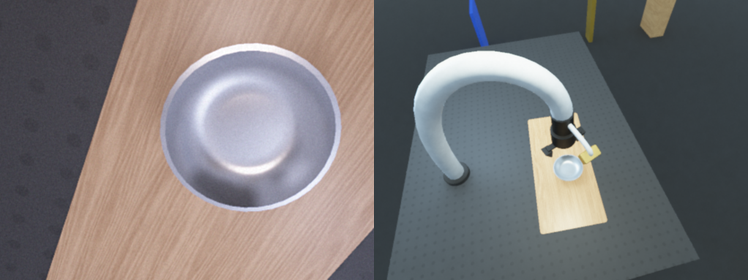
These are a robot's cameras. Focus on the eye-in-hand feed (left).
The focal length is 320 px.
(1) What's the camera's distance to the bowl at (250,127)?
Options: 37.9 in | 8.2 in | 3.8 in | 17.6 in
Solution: 8.2 in
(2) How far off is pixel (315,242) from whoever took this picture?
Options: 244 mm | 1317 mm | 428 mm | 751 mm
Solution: 244 mm
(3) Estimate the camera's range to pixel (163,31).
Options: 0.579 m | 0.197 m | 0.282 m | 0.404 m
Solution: 0.197 m
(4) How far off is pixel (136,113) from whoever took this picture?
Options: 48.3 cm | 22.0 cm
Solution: 22.0 cm
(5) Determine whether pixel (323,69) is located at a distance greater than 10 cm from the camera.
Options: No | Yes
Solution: Yes
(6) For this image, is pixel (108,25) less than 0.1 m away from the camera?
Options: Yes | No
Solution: No
